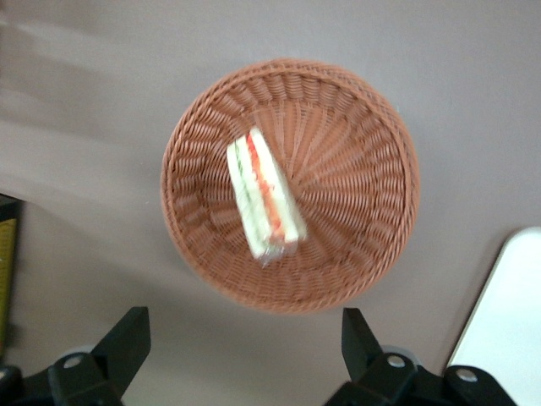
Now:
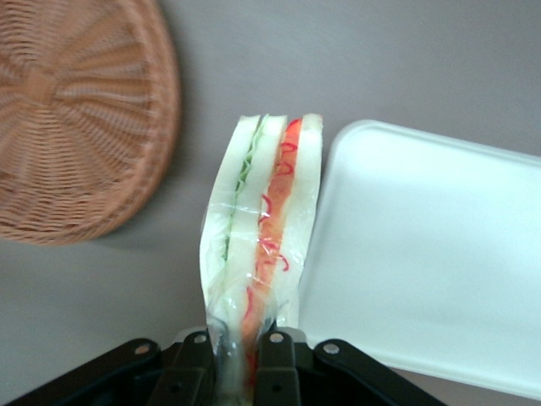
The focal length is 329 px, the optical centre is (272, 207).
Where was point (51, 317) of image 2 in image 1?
[237, 363]
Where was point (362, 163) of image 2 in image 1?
[525, 259]
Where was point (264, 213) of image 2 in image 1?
out of view
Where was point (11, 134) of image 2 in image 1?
hidden
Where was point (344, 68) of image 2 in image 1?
[522, 191]
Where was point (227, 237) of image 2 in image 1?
out of view
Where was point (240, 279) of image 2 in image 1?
out of view
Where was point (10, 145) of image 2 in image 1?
hidden
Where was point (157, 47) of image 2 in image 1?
[415, 182]
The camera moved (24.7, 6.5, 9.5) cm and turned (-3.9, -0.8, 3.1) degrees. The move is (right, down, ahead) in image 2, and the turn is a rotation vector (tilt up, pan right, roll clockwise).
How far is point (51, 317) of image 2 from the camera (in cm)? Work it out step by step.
In image 1: (237, 363)
Lens distortion: small
With the camera's turn undone = (237, 363) rotated by (3.9, 0.8, -3.1) degrees = (250, 338)
Shift in x = 250 - 51 = 199 px
Pixels from centre = 250 - 272 = -22 px
Depth = (focal length × move right - pixels from centre × move ahead) / shift = (329 × 24.7 - (-22) × 9.5) / 199 = (8126.3 - (-209)) / 199 = 8335.3 / 199 = 41.9 cm
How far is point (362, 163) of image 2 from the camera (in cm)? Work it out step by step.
In image 1: (525, 259)
Lens distortion: small
With the camera's turn undone = (525, 259) rotated by (3.9, 0.8, -3.1) degrees = (532, 223)
Shift in x = 532 - 362 = 170 px
Pixels from centre = 532 - 272 = 260 px
Depth = (focal length × move right - pixels from centre × move ahead) / shift = (329 × 24.7 - 260 × 9.5) / 170 = (8126.3 - 2470) / 170 = 5656.3 / 170 = 33.3 cm
